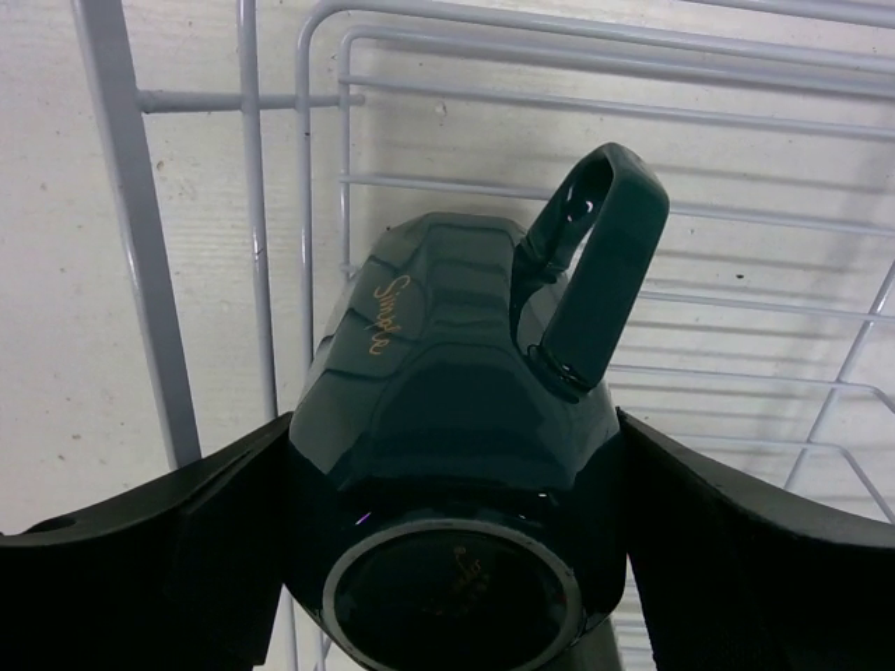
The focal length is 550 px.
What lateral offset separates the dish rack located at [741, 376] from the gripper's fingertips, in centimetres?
12.4cm right

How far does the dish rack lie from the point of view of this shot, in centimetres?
23.8cm

